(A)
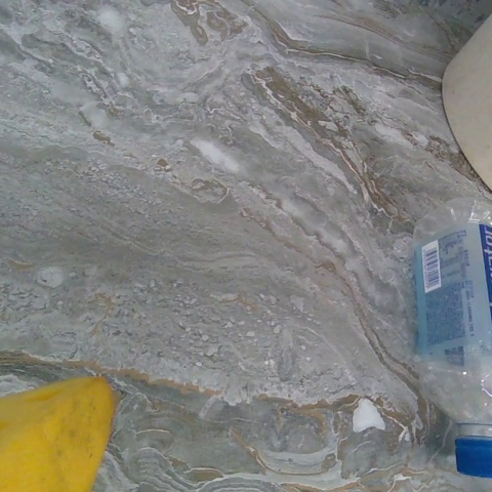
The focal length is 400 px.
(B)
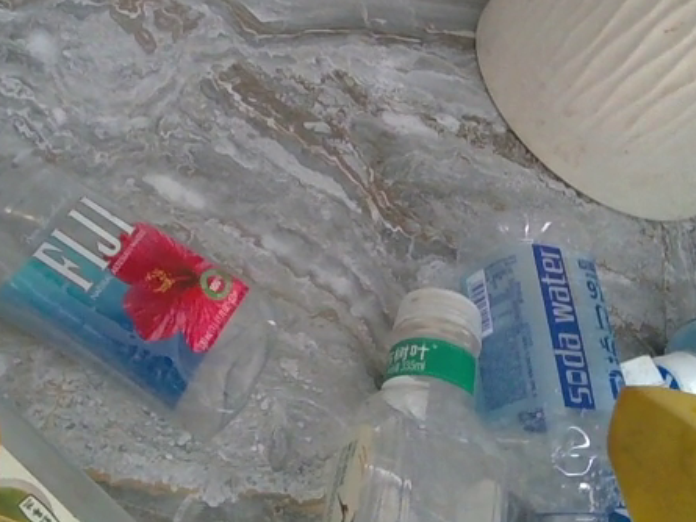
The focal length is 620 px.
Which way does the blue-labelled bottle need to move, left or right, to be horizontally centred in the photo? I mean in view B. right
